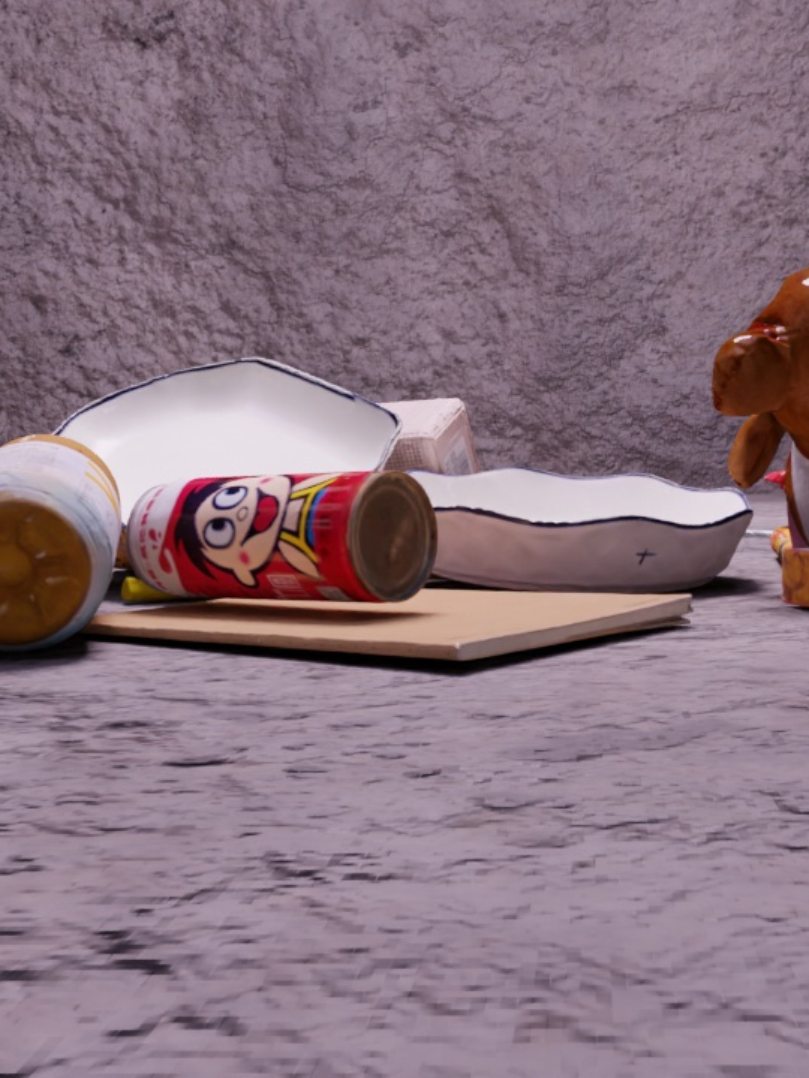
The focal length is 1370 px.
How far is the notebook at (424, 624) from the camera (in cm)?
55.6
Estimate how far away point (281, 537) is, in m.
0.55
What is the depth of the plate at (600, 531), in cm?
75.4
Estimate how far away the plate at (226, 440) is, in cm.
79.7
